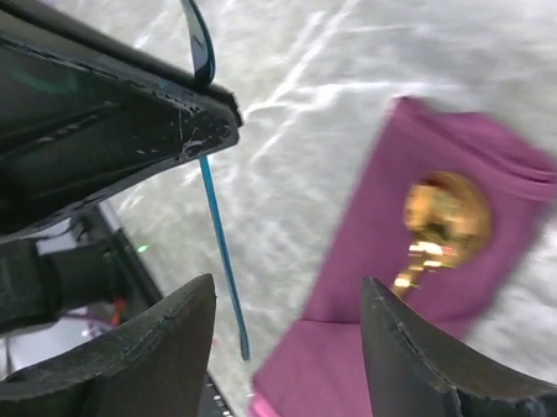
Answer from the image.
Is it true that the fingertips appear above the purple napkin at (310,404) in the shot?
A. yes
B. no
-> A.
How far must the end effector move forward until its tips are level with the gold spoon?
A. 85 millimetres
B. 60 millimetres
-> B.
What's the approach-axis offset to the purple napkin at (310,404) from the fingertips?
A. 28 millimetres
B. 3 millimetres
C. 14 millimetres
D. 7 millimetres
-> A.
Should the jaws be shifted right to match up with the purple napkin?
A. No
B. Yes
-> B.
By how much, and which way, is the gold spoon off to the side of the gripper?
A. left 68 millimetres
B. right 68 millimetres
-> B.
